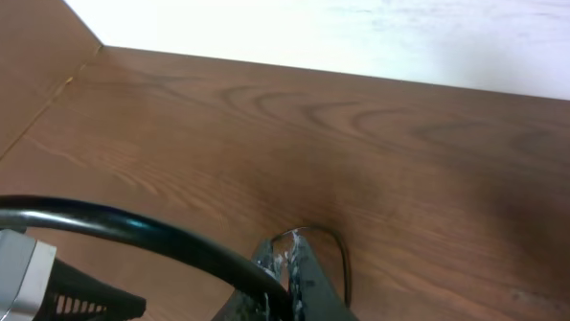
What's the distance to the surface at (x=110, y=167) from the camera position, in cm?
64.9
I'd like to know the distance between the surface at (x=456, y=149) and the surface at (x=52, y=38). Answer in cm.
99.8
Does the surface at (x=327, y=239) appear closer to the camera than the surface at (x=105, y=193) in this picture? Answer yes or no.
yes
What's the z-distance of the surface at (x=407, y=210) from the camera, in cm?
44.8
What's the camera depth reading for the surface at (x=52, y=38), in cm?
81.0
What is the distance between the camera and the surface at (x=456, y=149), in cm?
47.3
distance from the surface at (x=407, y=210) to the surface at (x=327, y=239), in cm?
12.2
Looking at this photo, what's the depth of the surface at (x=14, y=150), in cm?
76.9
